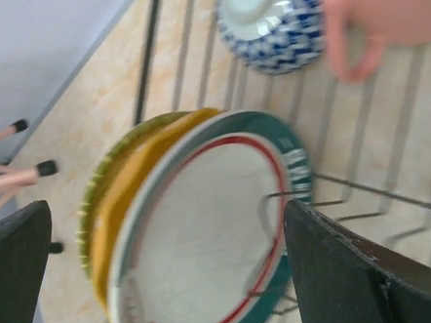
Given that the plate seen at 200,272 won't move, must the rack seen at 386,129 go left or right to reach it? left
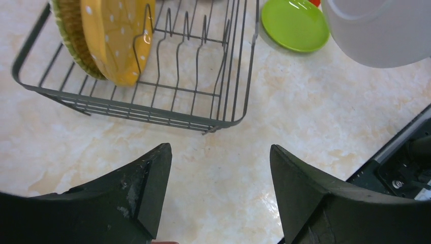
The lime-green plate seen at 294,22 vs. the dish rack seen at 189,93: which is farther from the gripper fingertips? the lime-green plate
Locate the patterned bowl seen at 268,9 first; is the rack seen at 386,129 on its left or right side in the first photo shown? right
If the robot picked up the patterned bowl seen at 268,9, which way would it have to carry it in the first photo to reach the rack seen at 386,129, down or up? down
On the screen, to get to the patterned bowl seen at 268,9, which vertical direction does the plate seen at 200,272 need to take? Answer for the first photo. up
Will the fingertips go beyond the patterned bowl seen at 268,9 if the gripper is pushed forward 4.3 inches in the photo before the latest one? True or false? false
